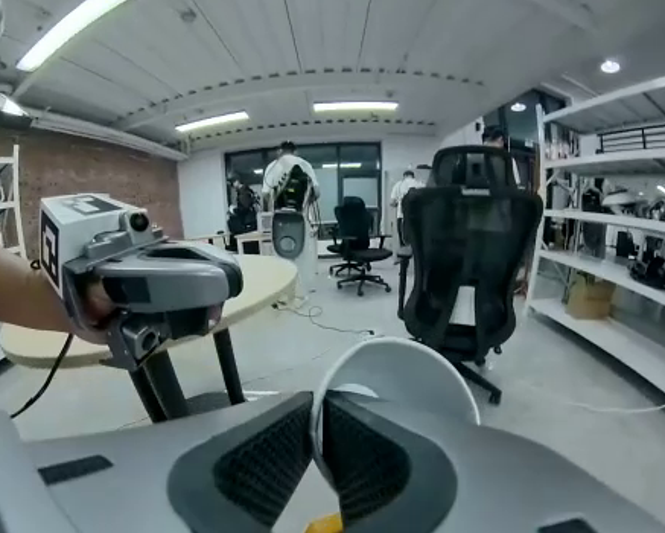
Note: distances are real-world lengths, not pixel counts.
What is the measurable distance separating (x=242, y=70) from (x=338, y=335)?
10.775 feet

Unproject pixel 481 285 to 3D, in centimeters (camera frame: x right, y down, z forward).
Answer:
(57.5, 7.0, 80.6)

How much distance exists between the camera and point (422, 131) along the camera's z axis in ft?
14.564

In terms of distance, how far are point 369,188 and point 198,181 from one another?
12.366ft

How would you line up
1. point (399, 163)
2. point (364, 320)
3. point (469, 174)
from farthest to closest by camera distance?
point (399, 163) > point (364, 320) > point (469, 174)

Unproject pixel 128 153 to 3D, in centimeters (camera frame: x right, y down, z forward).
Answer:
(-353.7, -204.1, 296.1)

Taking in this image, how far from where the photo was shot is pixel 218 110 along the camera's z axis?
3.193 metres

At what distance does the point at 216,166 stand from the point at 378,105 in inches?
138.54

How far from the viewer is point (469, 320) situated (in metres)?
0.837

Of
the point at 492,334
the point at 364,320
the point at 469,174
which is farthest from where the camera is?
the point at 364,320

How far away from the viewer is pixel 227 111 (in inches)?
130.20

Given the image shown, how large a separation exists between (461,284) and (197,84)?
12.282 feet

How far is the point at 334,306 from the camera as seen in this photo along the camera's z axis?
7.670ft

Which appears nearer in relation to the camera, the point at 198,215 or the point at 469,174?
the point at 469,174

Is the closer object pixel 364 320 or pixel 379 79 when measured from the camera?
pixel 364 320

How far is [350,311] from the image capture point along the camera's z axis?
2211mm

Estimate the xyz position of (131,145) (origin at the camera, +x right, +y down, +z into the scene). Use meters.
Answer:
(-3.392, -2.119, 2.877)

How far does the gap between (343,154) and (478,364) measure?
14.993ft

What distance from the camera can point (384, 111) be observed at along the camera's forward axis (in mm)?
3853

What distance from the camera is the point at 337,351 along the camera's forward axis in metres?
1.551

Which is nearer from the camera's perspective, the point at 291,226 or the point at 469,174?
the point at 469,174

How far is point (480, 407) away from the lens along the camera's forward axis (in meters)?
0.947

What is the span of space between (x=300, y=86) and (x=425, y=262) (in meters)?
3.062
